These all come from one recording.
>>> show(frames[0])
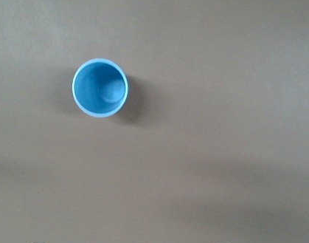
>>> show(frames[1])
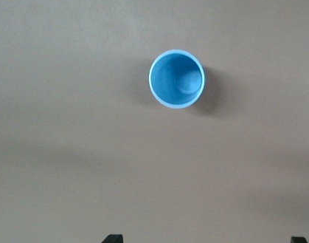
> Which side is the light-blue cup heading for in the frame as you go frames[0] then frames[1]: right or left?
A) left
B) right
B) right
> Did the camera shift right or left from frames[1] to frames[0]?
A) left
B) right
B) right
